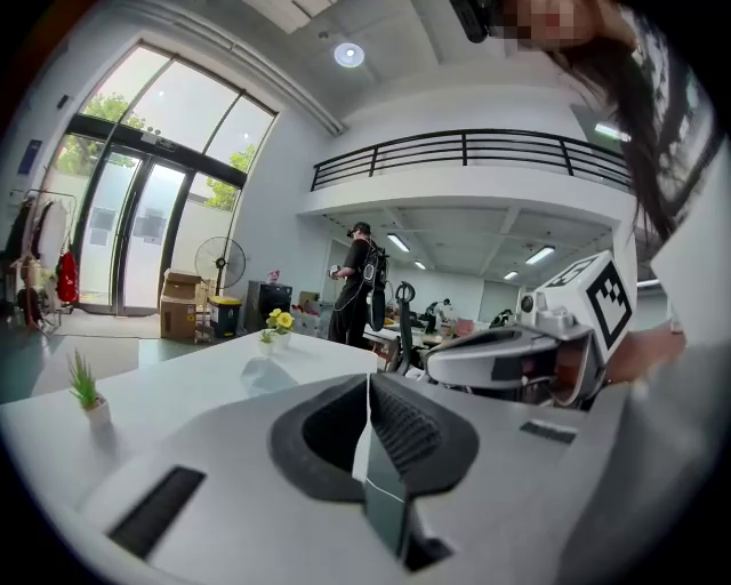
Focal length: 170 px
How far does the camera sit from the spot at pixel [248, 315]?
Options: 3.43 m | 2.43 m
2.43 m
Can you tell me which is farther away, the spot at pixel [273, 144] or the pouch near [265, 375]?
Options: the pouch near [265, 375] | the spot at pixel [273, 144]
the spot at pixel [273, 144]
What is the direct line distance between the pouch near [265, 375] and the spot at pixel [326, 366]?
Options: 0.25 m | 0.14 m
0.25 m
Estimate how far from the lens the spot at pixel [299, 267] is.
Options: 1.73 m | 3.53 m | 7.23 m | 0.84 m
3.53 m
